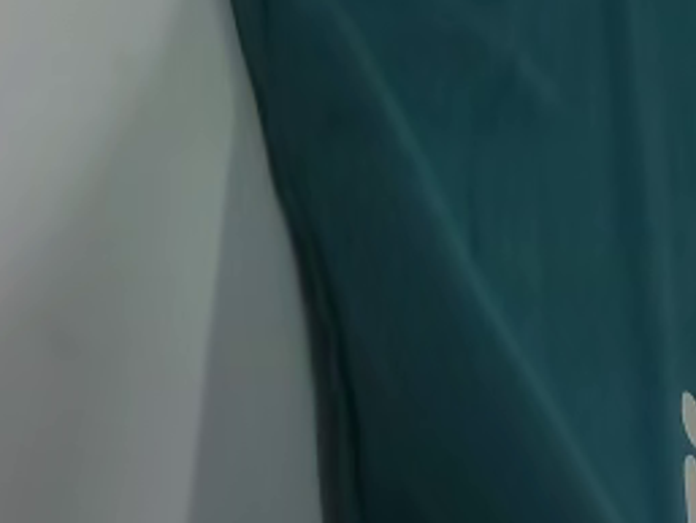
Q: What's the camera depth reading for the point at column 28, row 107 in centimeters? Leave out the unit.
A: 23.2
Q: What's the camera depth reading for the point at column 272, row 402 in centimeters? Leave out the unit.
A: 25.8
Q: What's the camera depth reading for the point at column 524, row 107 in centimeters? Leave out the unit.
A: 34.7
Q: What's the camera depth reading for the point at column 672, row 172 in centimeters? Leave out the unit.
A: 40.5
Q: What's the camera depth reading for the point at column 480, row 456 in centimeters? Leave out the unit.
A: 25.7
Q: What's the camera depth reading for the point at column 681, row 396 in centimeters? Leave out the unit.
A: 37.6
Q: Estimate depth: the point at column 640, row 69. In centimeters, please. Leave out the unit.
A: 40.5
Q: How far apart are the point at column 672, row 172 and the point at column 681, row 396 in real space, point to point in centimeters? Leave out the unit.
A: 6.1
